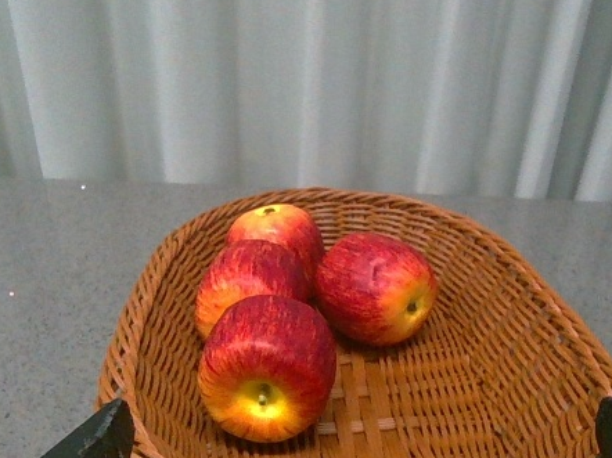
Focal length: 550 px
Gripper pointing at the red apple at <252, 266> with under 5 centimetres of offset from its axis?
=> No
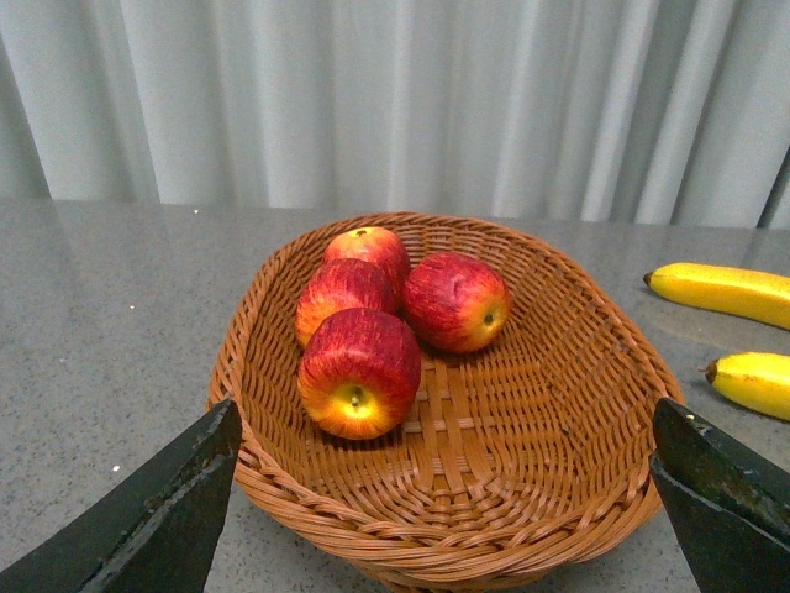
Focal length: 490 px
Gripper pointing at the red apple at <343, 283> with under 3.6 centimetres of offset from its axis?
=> No
